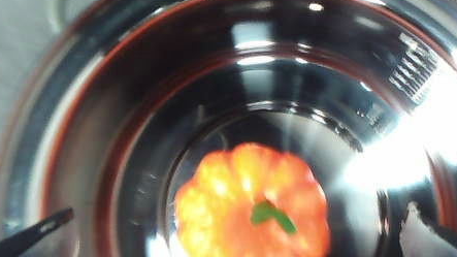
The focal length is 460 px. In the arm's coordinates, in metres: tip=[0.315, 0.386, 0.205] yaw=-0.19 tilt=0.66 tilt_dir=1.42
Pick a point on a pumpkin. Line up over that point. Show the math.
Pumpkin: pixel (252, 225)
Going straight down, the gripper lands at: (243, 241)
Offset right in the image ≈ 0.004 m
Offset up in the image ≈ 0.008 m
Image right, in the arm's axes = (cos(yaw), sin(yaw)) = (cos(-0.19), sin(-0.19)) = (0.982, -0.189)
Image up, in the arm's axes = (-sin(yaw), cos(yaw)) = (0.189, 0.982)
Move = offset right × image right + offset up × image up = 0.004 × (0.982, -0.189) + 0.008 × (0.189, 0.982) = (0.005, 0.007) m
New position = tip + move = (0.315, 0.386) + (0.005, 0.007) = (0.320, 0.393) m
Distance to move = √(0.005² + 0.007²) = 0.009 m
Lined up already (within 0.02 m)? 0.009 < 0.02, so yes
